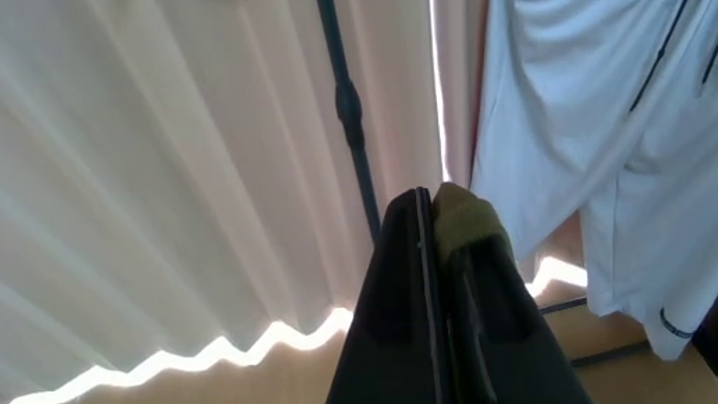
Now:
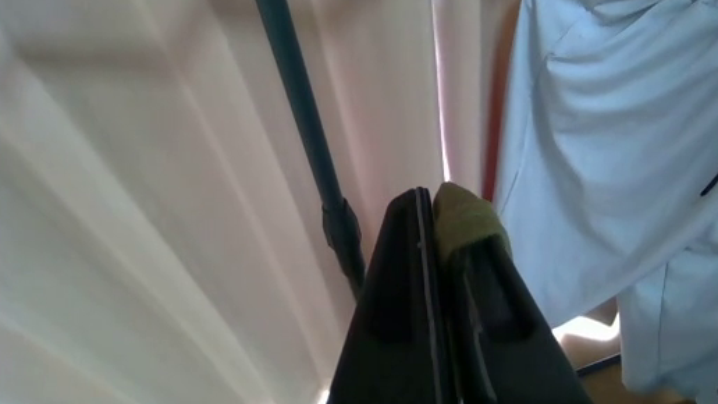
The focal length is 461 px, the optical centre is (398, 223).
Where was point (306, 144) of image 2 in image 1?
[324, 27]
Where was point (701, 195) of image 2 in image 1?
[630, 111]
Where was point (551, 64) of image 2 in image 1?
[518, 3]
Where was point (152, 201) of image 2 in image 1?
[212, 92]
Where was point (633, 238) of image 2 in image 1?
[586, 156]
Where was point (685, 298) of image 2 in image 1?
[631, 215]
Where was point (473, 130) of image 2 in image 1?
[460, 57]
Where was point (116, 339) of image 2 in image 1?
[171, 219]
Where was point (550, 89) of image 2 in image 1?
[517, 25]
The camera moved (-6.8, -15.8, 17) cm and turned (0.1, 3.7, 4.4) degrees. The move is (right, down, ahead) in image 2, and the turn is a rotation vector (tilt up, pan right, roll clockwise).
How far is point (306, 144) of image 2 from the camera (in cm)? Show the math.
Same point in image 1: (324, 27)
Lens distortion: small
Without the rotation = (324, 27) rotated by (-0.1, -3.7, -4.4) degrees = (278, 33)
Disparity in y = 33 - 144 = -111 px
Pixels from centre = 33 - 223 = -190 px
Depth = (focal length * move down - pixels from centre * move ahead) / disparity = (461 * (-15.8) - (-190) * 17) / (-111) = (-7283.8 - (-3230)) / (-111) = -4053.8 / (-111) = 36.5 cm
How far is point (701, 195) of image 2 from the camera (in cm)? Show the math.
Same point in image 1: (630, 111)
Lens distortion: small
Without the rotation = (630, 111) rotated by (-0.1, -3.7, -4.4) degrees = (585, 99)
Disparity in x = 585 - 701 = -116 px
Pixels from centre = 585 - 398 = 187 px
Depth = (focal length * move right - pixels from centre * move ahead) / disparity = (461 * (-6.8) - 187 * 17) / (-116) = (-3134.8 - 3179) / (-116) = -6313.8 / (-116) = 54.4 cm
